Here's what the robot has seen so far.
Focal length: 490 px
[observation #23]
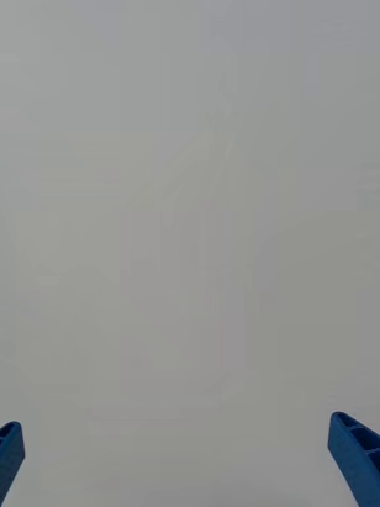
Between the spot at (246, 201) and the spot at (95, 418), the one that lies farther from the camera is the spot at (95, 418).
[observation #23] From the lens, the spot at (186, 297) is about 0.248 meters away.
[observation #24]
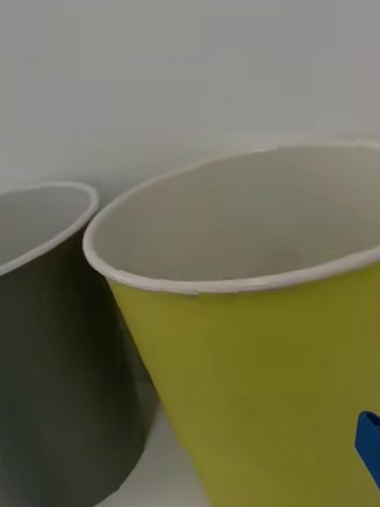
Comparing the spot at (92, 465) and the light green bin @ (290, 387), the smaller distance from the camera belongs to the light green bin @ (290, 387).
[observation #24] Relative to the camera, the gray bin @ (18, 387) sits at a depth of 0.310 meters.
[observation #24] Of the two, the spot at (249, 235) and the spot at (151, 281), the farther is the spot at (249, 235).
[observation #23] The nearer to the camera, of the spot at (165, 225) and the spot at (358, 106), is the spot at (358, 106).
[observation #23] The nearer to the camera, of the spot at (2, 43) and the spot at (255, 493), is the spot at (255, 493).
